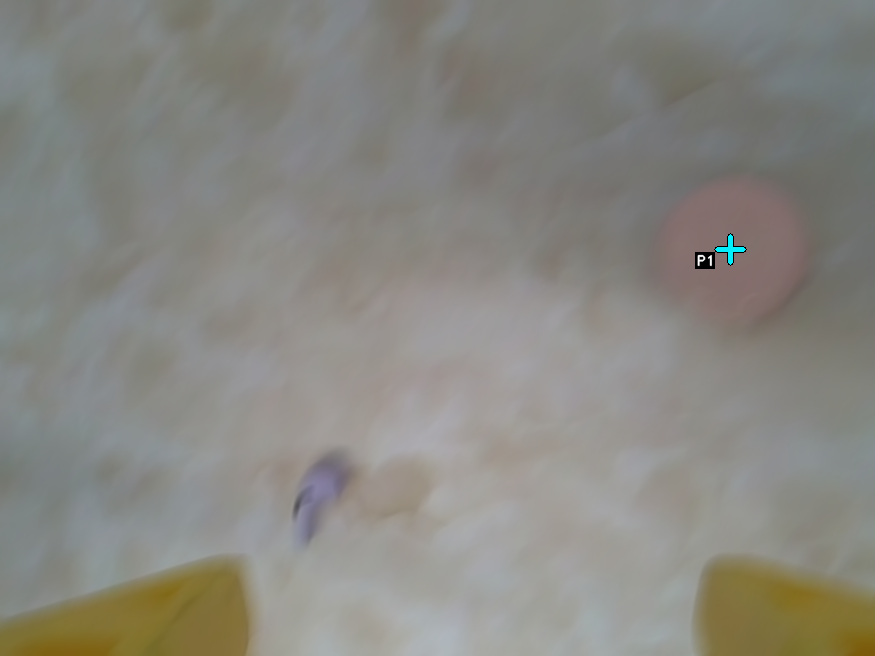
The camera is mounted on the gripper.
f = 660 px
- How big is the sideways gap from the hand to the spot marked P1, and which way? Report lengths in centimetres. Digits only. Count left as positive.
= -8.5
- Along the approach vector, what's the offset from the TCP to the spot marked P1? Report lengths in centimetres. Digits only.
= 13.9
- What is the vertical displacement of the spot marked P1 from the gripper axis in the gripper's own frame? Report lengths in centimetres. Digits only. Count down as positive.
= -0.7
